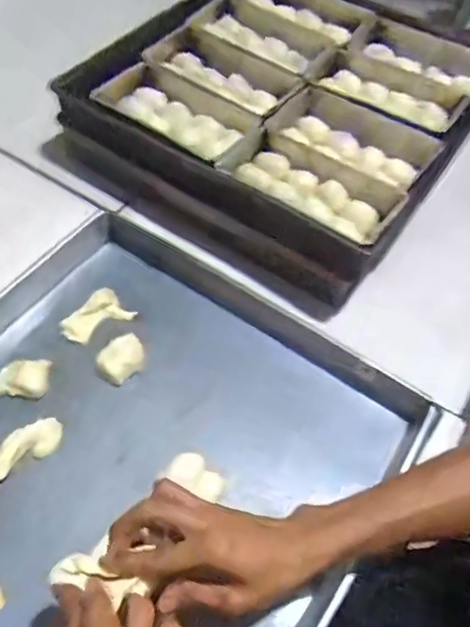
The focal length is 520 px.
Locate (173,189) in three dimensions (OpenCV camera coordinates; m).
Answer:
(-0.077, -0.153, 0.669)

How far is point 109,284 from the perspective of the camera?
634mm

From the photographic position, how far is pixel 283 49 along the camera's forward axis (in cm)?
80.1

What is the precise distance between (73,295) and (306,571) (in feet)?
1.341

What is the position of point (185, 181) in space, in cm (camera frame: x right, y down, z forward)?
(-6.1, -15.8, 65.2)

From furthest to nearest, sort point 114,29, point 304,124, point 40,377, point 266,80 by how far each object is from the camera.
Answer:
point 114,29
point 266,80
point 304,124
point 40,377

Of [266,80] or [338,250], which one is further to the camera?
[266,80]

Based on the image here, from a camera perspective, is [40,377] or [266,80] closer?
[40,377]

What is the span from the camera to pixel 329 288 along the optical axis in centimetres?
63.3

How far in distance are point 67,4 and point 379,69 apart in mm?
804

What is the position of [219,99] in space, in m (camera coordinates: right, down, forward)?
(-0.021, -0.278, 0.720)

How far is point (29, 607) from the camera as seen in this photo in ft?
1.485

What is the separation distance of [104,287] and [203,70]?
355mm

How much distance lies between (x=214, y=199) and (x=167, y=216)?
0.275ft

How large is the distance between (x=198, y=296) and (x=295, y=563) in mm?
358

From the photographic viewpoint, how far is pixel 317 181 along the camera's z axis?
2.139ft

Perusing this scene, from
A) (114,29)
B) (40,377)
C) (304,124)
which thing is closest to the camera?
(40,377)

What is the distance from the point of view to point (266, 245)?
0.639 meters

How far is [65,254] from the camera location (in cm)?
67.9

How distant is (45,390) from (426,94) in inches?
24.99

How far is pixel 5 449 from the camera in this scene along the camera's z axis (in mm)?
501

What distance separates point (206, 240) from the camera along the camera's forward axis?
0.683 metres

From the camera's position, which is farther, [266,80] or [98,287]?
[266,80]
